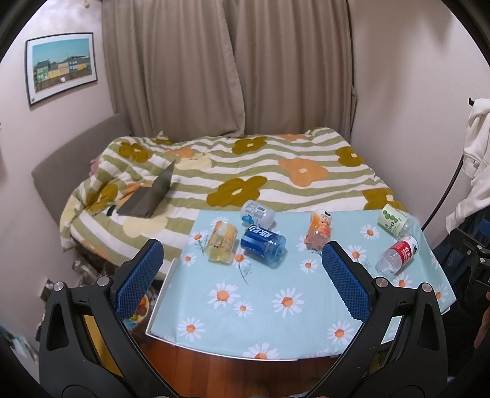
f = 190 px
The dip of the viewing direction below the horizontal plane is 38°.
